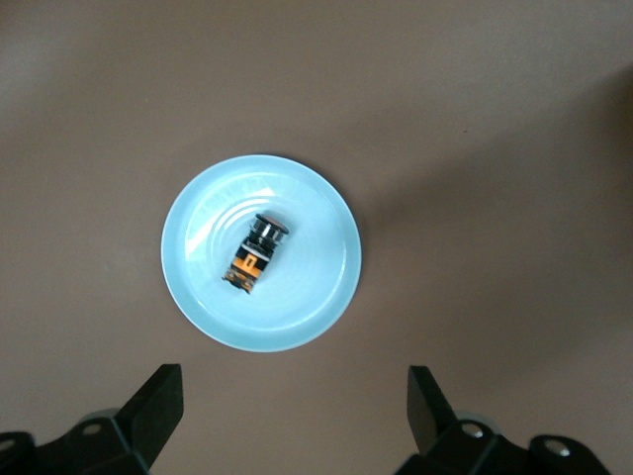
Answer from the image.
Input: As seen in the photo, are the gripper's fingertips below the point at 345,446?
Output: no
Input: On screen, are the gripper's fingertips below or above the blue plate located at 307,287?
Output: below
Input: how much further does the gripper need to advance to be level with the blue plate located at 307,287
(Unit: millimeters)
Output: 208
